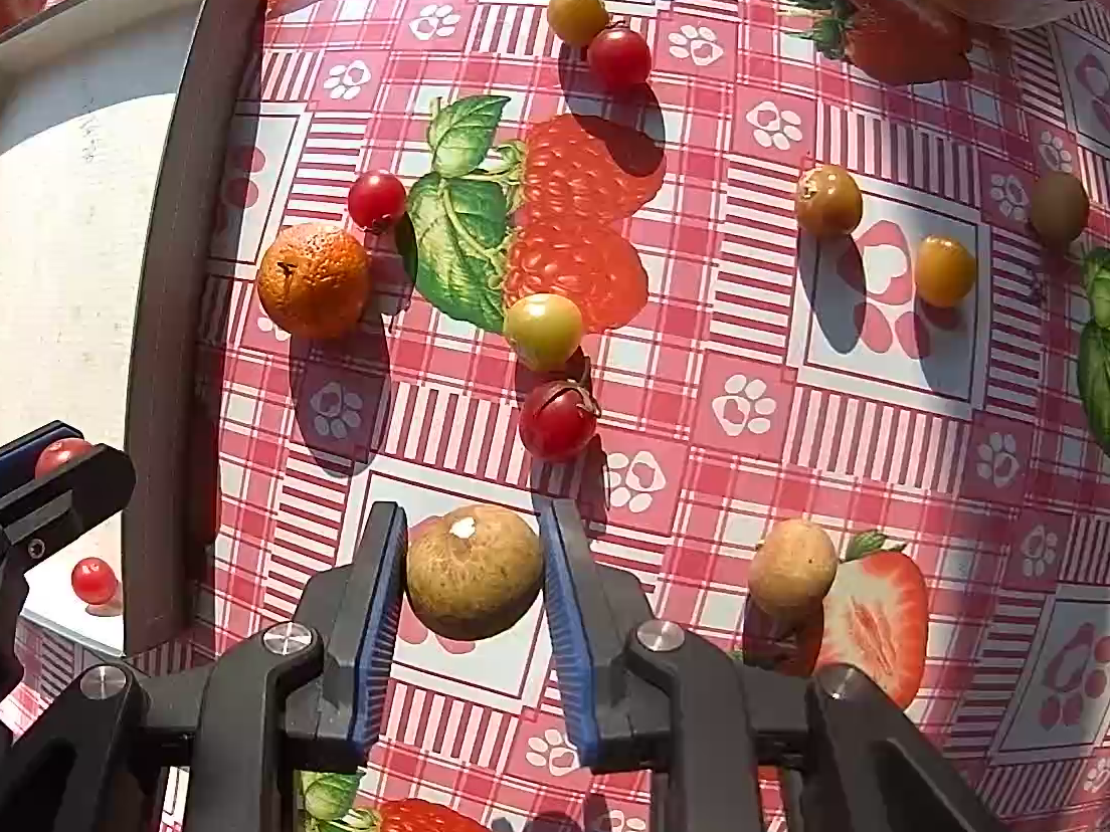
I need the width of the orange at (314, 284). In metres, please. approx. 0.035 metres
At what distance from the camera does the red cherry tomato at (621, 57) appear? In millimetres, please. approx. 174 millimetres
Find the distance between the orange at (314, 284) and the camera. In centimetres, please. approx. 17.6 centimetres
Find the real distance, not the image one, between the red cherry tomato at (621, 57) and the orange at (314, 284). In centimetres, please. approx. 11.9 centimetres
